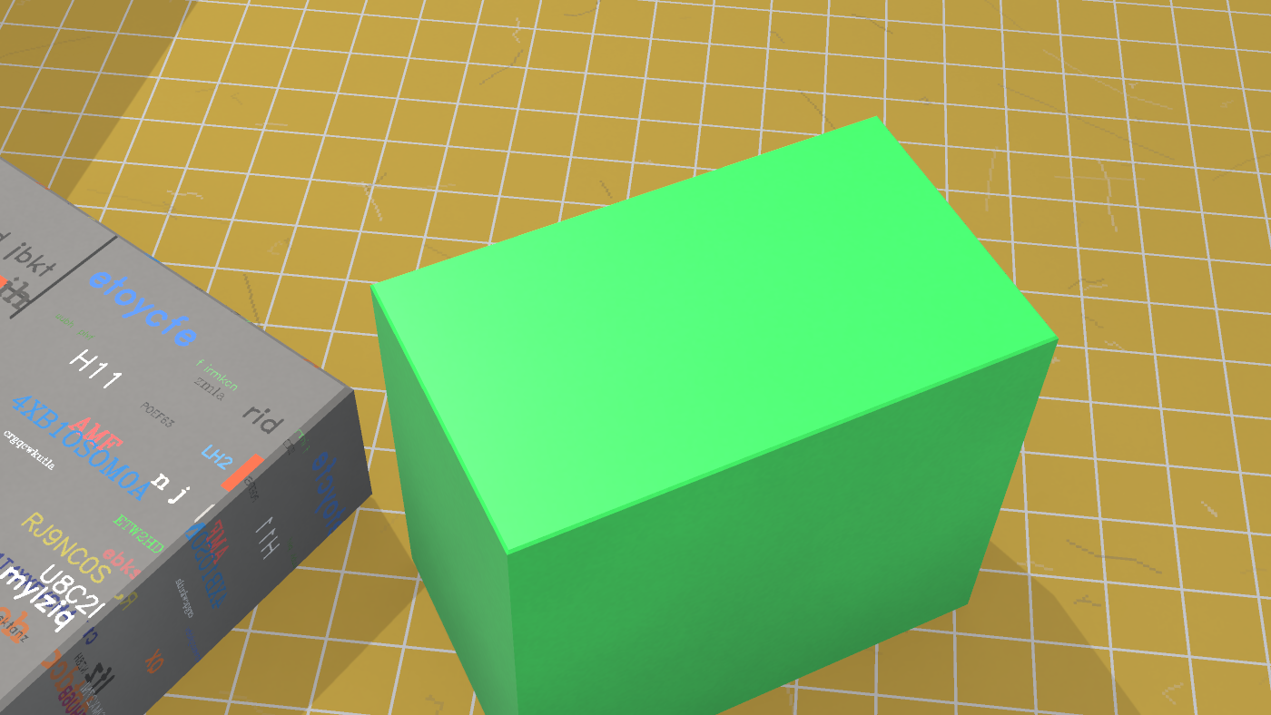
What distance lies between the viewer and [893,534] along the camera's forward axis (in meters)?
0.215

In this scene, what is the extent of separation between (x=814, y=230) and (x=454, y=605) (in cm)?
6.9

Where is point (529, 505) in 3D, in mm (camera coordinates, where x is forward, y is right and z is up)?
(180, -11, -16)

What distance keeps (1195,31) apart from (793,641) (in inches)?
6.49

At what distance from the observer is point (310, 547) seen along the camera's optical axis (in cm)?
24.5

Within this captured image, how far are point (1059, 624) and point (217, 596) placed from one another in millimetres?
118

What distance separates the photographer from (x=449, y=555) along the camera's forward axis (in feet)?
0.698

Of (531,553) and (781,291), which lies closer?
(531,553)

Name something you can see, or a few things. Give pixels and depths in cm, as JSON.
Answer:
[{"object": "block", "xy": [708, 430], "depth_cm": 18.7}]

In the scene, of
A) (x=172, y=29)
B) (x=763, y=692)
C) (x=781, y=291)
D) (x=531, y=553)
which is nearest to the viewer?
(x=531, y=553)

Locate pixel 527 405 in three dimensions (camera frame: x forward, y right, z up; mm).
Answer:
(188, -12, -5)

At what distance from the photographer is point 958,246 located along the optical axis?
0.205m

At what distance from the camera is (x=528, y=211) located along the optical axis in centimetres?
29.1

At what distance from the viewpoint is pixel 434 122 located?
0.304 metres

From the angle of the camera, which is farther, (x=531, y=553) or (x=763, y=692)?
(x=763, y=692)

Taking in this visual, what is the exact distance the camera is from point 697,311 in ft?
0.648

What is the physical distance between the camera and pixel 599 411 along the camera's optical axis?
188 mm
